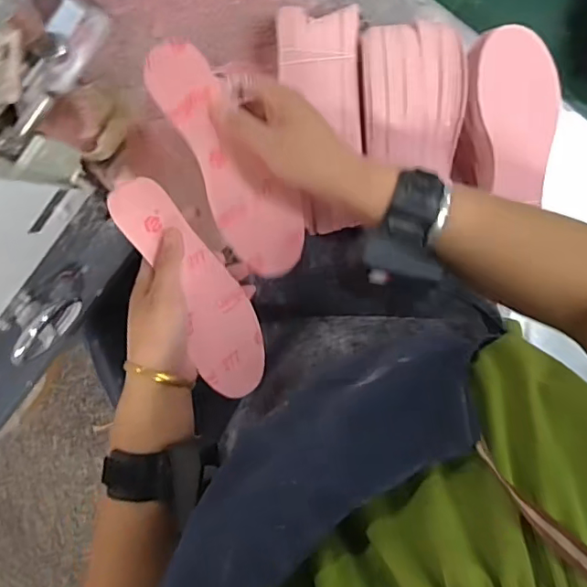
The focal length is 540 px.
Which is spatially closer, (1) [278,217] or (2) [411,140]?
(1) [278,217]

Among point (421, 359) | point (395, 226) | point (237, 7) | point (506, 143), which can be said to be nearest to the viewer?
point (421, 359)

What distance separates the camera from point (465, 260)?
433mm

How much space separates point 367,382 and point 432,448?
9.2cm

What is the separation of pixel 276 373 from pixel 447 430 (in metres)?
0.281

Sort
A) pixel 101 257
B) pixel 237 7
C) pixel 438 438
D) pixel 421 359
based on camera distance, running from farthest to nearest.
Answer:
pixel 101 257 → pixel 237 7 → pixel 421 359 → pixel 438 438

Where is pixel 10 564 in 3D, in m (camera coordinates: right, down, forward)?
(-0.745, 0.713, 1.419)

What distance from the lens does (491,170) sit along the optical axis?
529mm

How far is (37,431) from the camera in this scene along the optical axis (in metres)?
1.374

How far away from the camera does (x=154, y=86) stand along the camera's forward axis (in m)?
0.443

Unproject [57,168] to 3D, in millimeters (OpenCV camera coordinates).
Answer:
(-208, -110, 475)

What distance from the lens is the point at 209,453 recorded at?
39.6 centimetres

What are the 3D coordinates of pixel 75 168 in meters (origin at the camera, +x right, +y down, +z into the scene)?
(-0.203, -0.116, 0.503)

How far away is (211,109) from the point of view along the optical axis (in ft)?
1.456

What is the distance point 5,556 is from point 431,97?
5.049ft

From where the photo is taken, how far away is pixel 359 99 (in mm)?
529

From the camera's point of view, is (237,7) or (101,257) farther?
(101,257)

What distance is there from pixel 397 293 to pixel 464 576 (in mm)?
342

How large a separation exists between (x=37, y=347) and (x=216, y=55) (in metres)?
0.378

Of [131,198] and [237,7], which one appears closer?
[131,198]

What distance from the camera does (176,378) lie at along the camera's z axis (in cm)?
43.5

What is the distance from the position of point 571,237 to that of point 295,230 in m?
0.216

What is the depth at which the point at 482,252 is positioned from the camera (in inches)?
16.67
